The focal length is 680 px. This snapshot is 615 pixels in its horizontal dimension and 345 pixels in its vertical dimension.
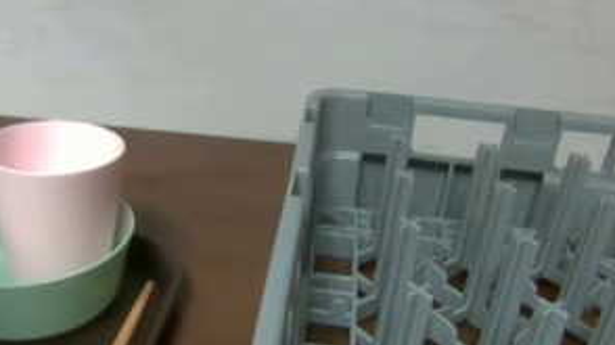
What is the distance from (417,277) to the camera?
41.1cm

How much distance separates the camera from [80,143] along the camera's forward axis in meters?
0.379

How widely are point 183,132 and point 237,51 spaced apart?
0.300 ft

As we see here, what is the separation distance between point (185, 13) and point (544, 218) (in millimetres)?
327

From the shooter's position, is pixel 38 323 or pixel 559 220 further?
pixel 559 220

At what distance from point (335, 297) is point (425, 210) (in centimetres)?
11.9

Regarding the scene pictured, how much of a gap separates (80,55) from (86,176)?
29.0cm

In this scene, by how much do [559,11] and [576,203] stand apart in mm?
192

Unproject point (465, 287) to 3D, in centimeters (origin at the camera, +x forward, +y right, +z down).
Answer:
(42.6, 9.8, 7.2)

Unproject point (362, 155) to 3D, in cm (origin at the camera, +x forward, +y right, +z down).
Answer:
(46.7, 3.7, -1.0)

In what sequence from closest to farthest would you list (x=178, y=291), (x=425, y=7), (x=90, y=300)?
(x=90, y=300) < (x=178, y=291) < (x=425, y=7)

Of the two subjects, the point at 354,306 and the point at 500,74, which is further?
the point at 500,74

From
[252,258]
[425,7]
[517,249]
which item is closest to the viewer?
[517,249]

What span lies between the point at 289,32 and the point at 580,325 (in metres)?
0.323

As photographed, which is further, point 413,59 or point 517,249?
point 413,59

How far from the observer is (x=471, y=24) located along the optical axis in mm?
565

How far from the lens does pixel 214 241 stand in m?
0.455

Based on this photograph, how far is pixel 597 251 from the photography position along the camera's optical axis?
394 millimetres

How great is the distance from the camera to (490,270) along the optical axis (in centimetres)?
39.1

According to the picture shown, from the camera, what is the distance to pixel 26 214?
33.3cm

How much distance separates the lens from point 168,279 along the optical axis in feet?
1.334

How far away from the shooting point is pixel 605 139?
50.2cm

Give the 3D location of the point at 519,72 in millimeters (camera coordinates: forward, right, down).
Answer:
(579, 173, -81)
